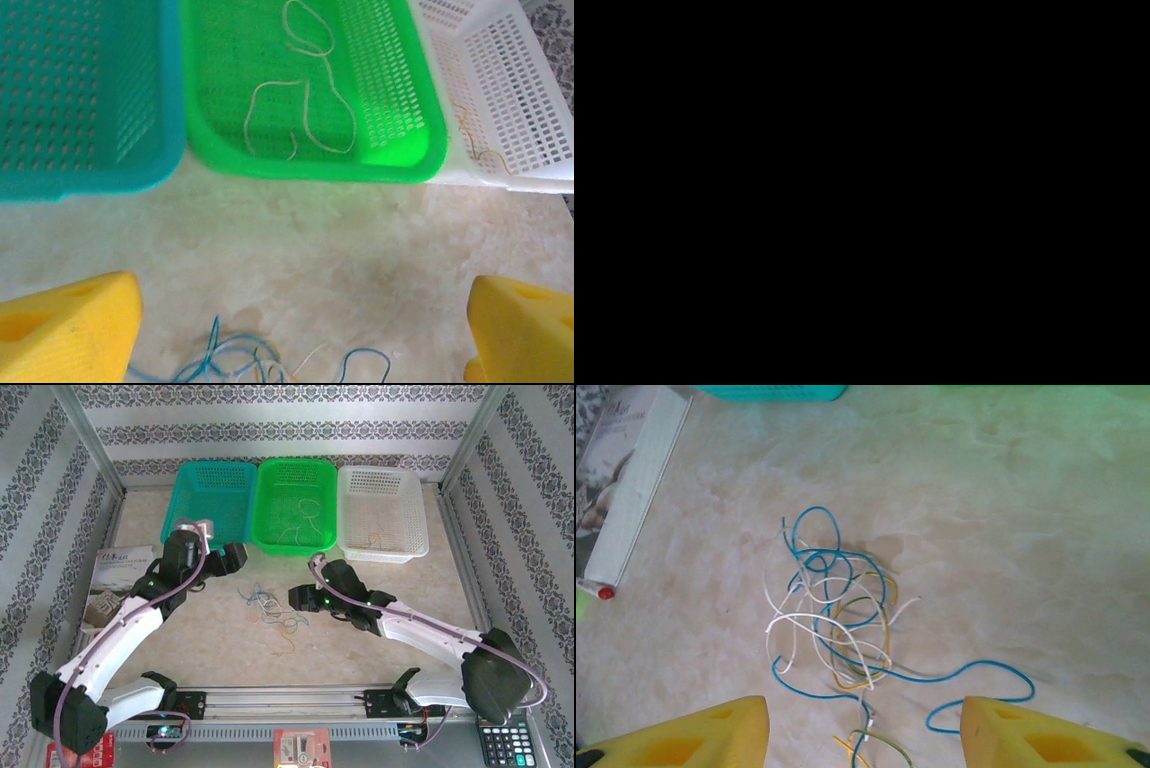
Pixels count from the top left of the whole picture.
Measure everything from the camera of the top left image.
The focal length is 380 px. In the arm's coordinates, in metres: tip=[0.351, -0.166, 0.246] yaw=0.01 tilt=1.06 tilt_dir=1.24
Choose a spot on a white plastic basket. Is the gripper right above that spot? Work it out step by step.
White plastic basket: at (539, 180)
Where the gripper would land: (140, 338)
Offset right in the picture ≈ 0.360 m
Offset up in the picture ≈ 0.160 m
Picture right, in the arm's axes = (cos(yaw), sin(yaw)) = (cos(0.01), sin(0.01)) = (1.000, 0.010)
Picture up, in the arm's axes = (-sin(yaw), cos(yaw)) = (-0.010, 1.000)
Move = offset right * picture right + offset up * picture up = 0.360 * (1.000, 0.010) + 0.160 * (-0.010, 1.000) = (0.358, 0.164) m
Goal = tip + move = (0.351, -0.166) + (0.358, 0.164) = (0.709, -0.002) m
Distance to move = sqrt(0.358^2 + 0.164^2) = 0.394 m
Lined up (within 0.02 m)? 0.394 >= 0.02, so no
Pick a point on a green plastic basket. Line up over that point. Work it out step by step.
Green plastic basket: at (289, 166)
Where the gripper would land: (140, 338)
Offset right in the picture ≈ 0.063 m
Offset up in the picture ≈ 0.109 m
Picture right, in the arm's axes = (cos(yaw), sin(yaw)) = (cos(0.01), sin(0.01)) = (1.000, 0.010)
Picture up, in the arm's axes = (-sin(yaw), cos(yaw)) = (-0.010, 1.000)
Move = offset right * picture right + offset up * picture up = 0.063 * (1.000, 0.010) + 0.109 * (-0.010, 1.000) = (0.062, 0.110) m
Goal = tip + move = (0.351, -0.166) + (0.062, 0.110) = (0.413, -0.056) m
Distance to move = sqrt(0.062^2 + 0.110^2) = 0.126 m
Lined up before the move (within 0.02 m)? 0.126 >= 0.02, so no
